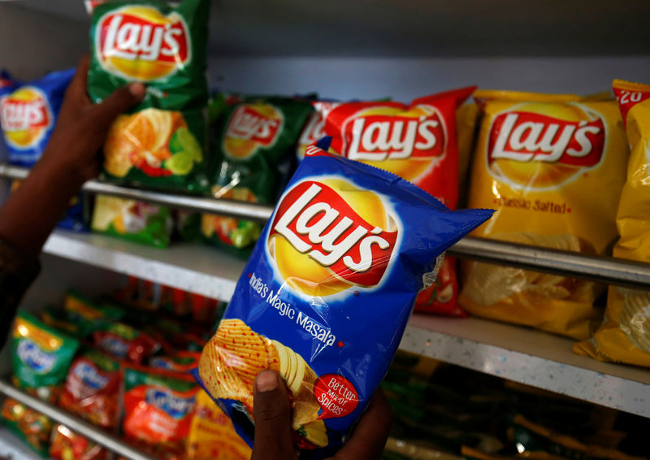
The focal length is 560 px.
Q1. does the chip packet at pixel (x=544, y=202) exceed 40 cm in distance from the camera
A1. yes

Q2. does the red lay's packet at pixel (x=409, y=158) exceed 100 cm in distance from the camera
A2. no

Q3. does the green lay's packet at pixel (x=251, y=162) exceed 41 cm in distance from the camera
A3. yes

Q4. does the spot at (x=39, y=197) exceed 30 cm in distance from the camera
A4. yes

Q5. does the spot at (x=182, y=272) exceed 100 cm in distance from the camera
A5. no

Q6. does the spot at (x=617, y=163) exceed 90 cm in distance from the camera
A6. no

